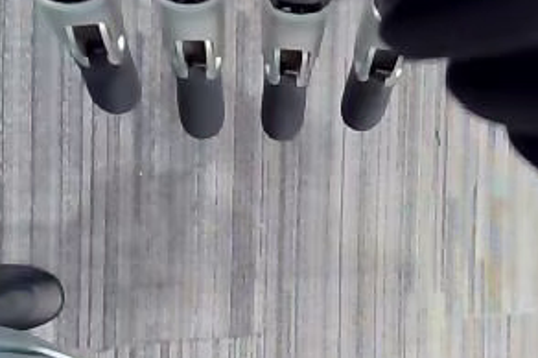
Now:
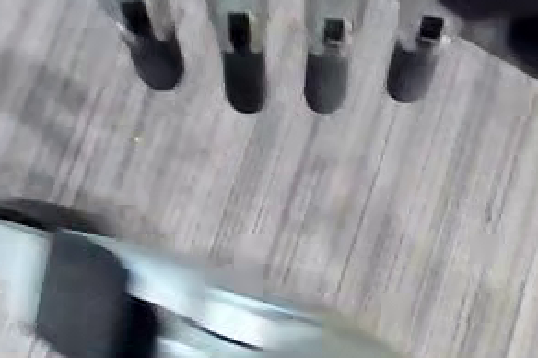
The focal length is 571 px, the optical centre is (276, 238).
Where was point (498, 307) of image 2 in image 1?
[481, 160]
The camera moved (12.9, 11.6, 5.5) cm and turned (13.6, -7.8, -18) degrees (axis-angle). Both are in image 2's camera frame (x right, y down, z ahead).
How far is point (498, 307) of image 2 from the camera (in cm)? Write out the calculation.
In image 1: (481, 160)
Lens distortion: small
Corrected for the turn = (481, 160) rotated by (-13.6, 7.8, 18) degrees = (569, 379)
Parallax in y = 379 − 307 = 72 px
Pixels from centre = 379 − 238 = 141 px
Depth = (focal length × move down − pixels from centre × move ahead) / parallax = (571 × 11.6 − 141 × 5.5) / 72 = (6623.6 − 775.5) / 72 = 5848.1 / 72 = 81.2 cm
